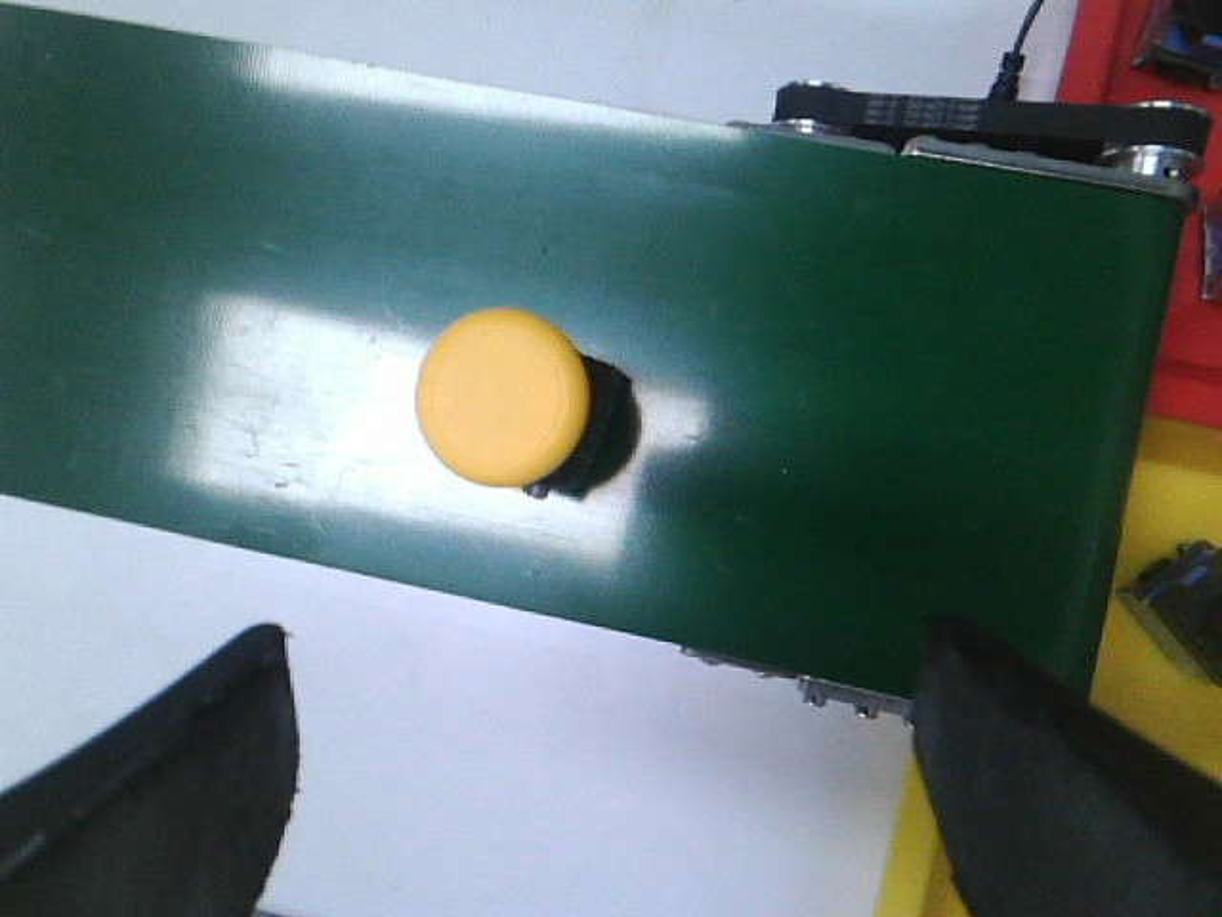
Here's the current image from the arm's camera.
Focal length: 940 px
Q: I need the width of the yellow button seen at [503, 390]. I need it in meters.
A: I'd estimate 0.04 m.
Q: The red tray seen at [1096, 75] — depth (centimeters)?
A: Roughly 29 cm from the viewpoint.
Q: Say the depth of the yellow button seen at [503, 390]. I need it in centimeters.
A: It's about 20 cm away.
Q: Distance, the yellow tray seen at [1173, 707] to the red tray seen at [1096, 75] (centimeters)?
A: Around 21 cm.
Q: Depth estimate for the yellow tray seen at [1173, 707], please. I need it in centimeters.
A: Close to 32 cm.
